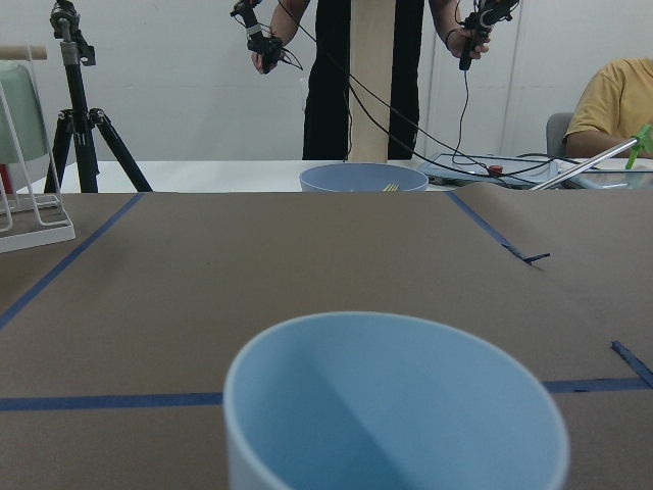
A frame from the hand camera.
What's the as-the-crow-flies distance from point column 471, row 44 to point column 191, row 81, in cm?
147 cm.
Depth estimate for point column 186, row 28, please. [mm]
2201 mm.
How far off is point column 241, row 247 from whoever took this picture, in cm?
45 cm.
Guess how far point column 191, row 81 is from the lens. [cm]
229 cm.
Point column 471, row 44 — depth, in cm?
130 cm.
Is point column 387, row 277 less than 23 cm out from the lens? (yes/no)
No.
